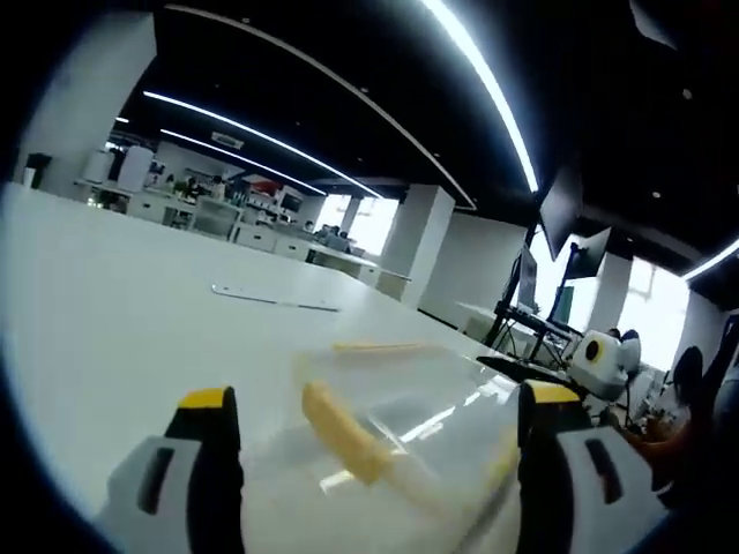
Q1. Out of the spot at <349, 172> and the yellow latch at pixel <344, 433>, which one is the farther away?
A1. spot at <349, 172>

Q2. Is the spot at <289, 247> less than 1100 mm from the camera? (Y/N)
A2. N

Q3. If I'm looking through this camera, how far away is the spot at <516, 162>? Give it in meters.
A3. 2.668

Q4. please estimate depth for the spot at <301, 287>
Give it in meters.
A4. 0.646

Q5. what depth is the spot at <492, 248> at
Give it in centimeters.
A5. 458.6

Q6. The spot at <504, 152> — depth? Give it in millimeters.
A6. 2614

